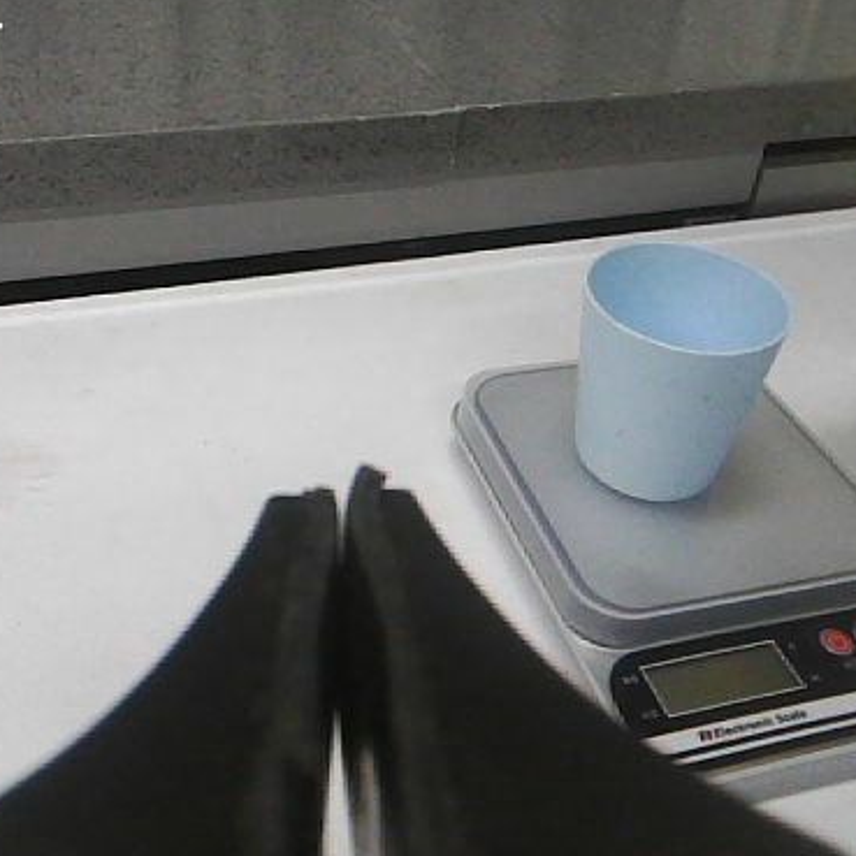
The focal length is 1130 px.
Width of the cup at column 685, row 325 please. In centimetres, please. A rough figure will do.
=> 6 cm
Depth to the cup at column 685, row 325, please. In centimetres, please. A rough figure will do.
=> 46 cm
Need to know how long the cup at column 685, row 325 is before moving on. In centimetres, please. A rough figure will do.
=> 10 cm
